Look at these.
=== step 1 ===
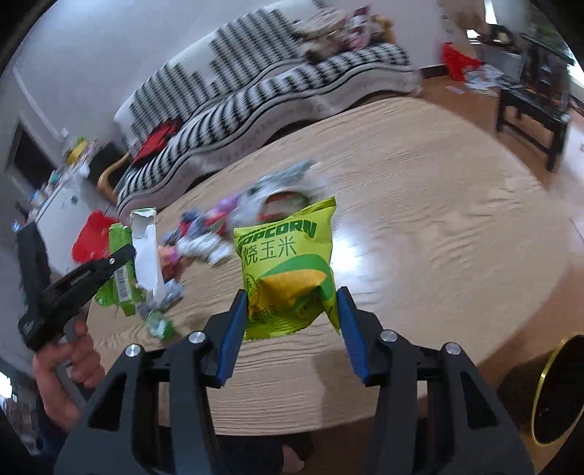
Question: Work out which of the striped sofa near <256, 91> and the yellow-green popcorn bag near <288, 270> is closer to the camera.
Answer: The yellow-green popcorn bag.

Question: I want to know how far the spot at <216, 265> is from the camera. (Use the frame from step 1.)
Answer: 33.8 cm.

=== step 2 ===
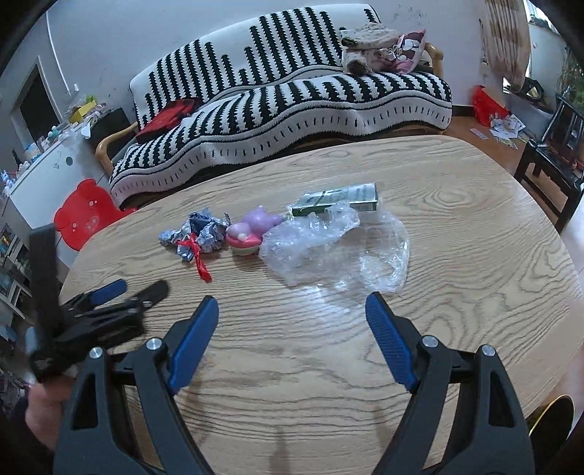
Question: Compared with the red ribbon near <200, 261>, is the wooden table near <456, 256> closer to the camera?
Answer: Yes.

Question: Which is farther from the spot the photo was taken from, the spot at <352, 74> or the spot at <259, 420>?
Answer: The spot at <352, 74>.

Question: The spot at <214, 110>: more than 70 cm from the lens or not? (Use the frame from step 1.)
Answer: Yes.

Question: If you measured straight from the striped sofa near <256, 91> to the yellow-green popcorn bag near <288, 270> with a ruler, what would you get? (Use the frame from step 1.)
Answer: 94.0 cm.

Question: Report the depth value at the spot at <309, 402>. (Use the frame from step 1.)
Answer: 17.6 cm.

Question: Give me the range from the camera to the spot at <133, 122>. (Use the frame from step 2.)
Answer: 108.4 cm.

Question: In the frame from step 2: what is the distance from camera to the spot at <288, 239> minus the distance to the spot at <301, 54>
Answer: -65.0 cm.

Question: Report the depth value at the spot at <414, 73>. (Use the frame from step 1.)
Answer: 67.2 cm.

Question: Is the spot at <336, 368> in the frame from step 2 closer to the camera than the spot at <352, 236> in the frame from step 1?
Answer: Yes.

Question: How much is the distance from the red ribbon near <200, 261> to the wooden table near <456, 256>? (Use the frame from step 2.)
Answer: 33.2 cm.

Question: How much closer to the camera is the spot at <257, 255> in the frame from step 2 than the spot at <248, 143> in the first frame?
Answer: 54.1 cm.

